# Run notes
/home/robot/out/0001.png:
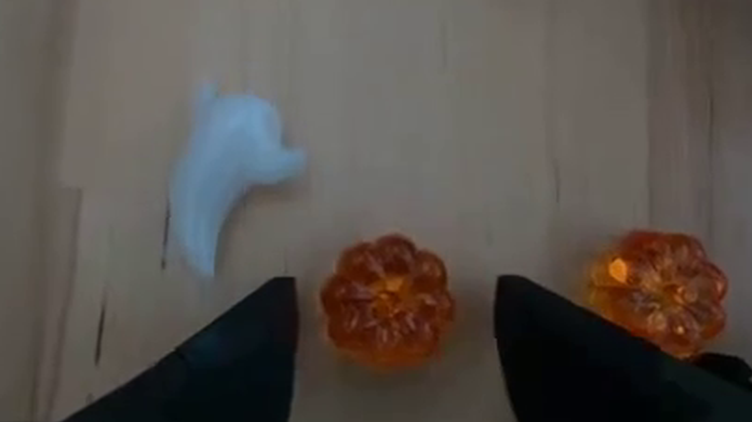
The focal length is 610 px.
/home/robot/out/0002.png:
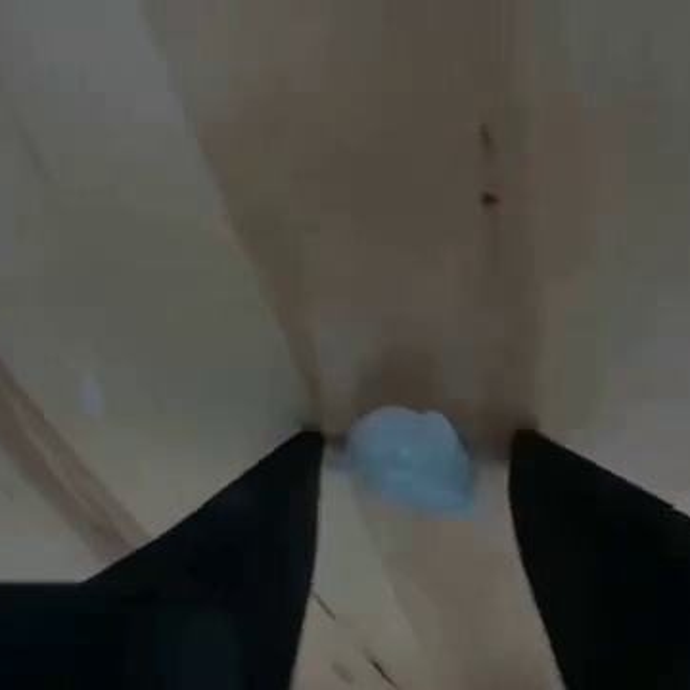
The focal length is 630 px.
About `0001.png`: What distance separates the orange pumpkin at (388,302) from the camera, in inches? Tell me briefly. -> Maybe 3.9 in.
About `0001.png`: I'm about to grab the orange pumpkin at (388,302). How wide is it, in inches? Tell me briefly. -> Maybe 0.8 in.
